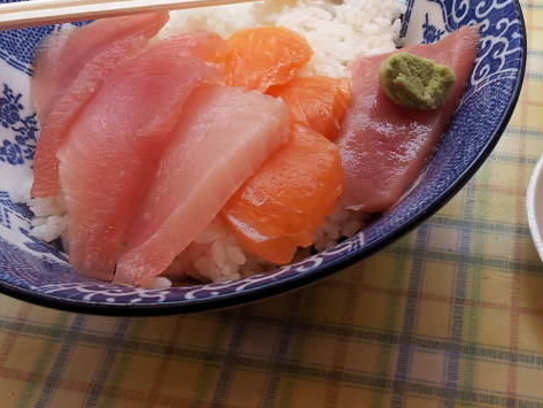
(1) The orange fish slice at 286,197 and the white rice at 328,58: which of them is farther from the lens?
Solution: The white rice.
